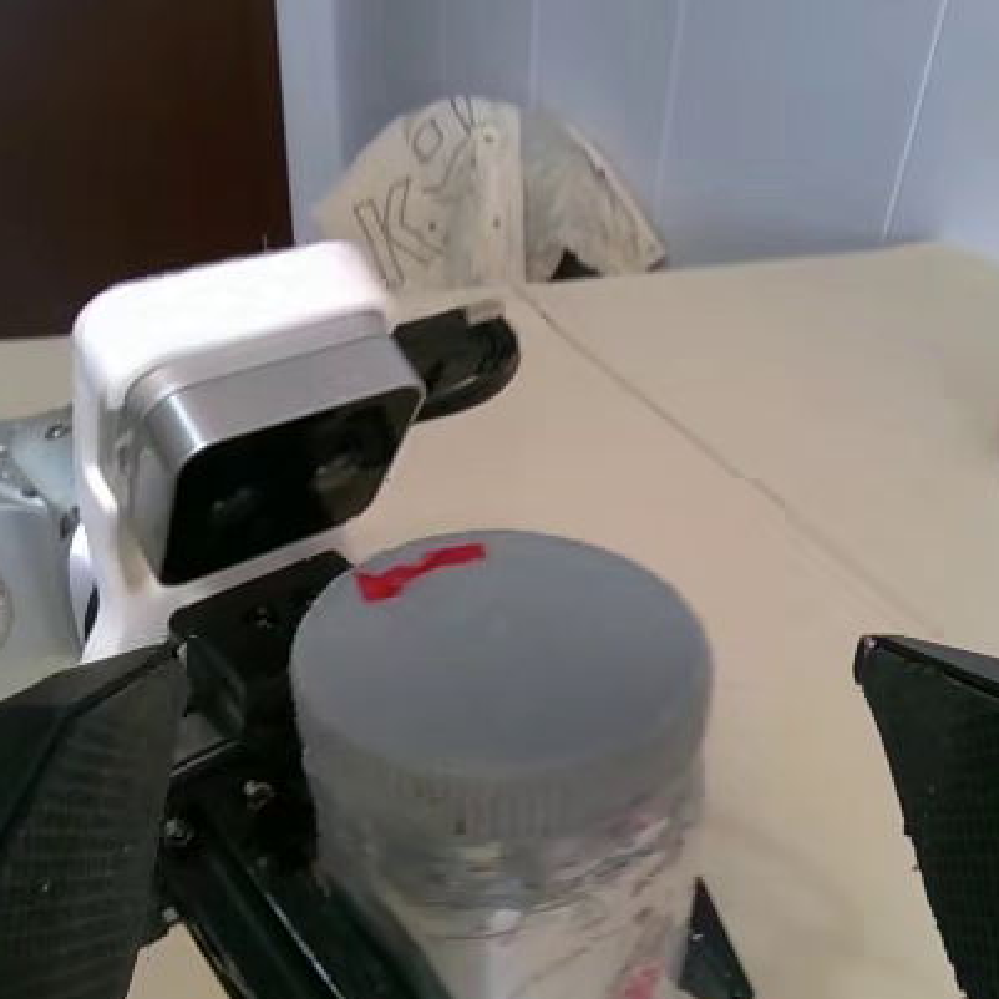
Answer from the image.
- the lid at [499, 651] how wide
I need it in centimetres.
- roughly 4.6 centimetres
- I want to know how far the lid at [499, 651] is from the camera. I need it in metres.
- Its depth is about 0.111 metres.
